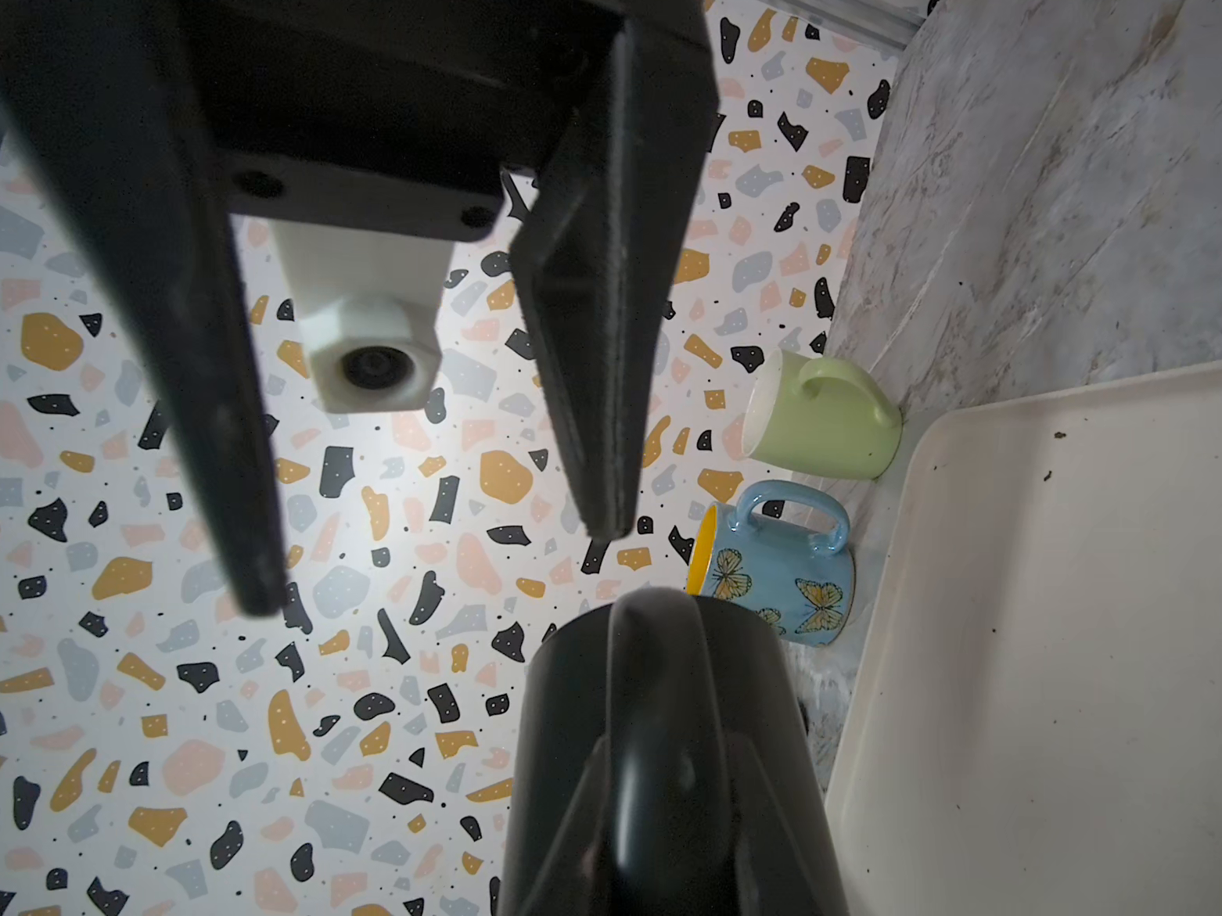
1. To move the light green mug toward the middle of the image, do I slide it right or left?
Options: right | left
left
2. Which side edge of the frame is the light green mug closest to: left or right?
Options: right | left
right
